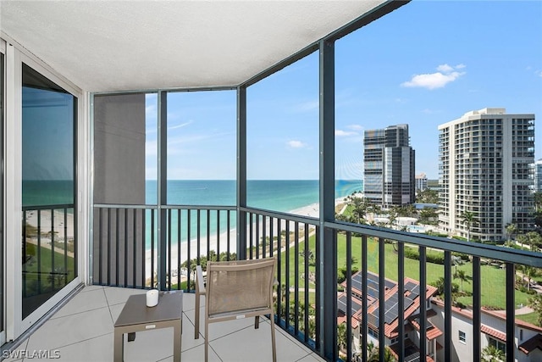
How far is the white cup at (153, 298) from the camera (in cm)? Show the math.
Opposite edges: (152, 289), (152, 307)
True span ~ 13.5 cm
Apparent span = 307 - 289 = 18 px
Focal length ~ 260 px
Depth = focal length * true span / apparent span = 260 * 13.5 / 18 = 195.0 cm
